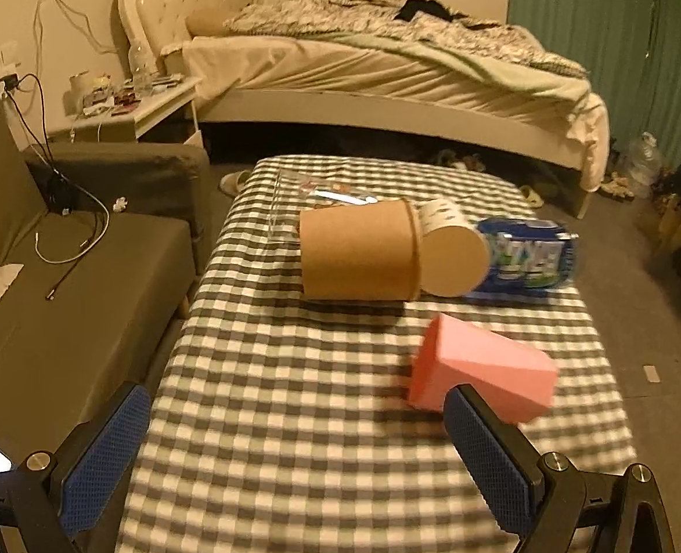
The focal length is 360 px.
Input: Find the distance between the pink box at 480,371 and the spot at 70,292.
Output: approximately 68.6 cm
Input: Point to a checkered table.
Output: 286,409
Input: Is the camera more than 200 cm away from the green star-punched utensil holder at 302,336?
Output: not found
